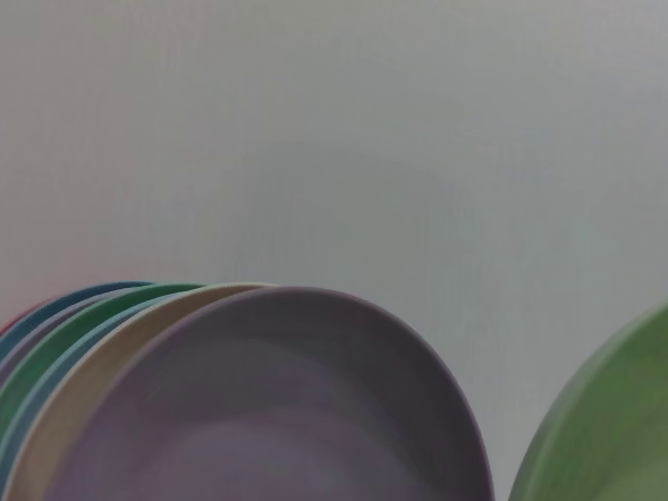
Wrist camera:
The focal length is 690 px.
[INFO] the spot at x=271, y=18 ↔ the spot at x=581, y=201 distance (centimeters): 29.2
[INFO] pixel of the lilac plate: x=273, y=430
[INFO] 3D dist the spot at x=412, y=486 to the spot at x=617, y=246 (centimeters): 34.9
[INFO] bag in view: N
